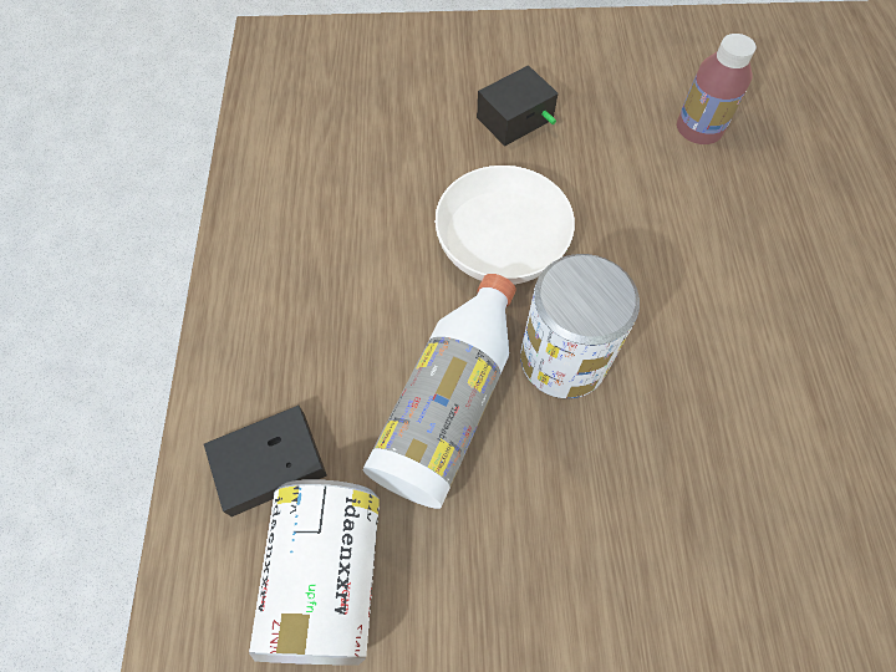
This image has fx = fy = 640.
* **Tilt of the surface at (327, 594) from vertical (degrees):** 67
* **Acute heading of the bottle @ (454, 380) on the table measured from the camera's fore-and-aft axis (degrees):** 25
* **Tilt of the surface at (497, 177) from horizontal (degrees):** 72
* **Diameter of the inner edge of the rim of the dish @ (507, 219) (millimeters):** 122
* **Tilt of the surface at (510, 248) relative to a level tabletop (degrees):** 0
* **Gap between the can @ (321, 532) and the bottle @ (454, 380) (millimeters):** 12
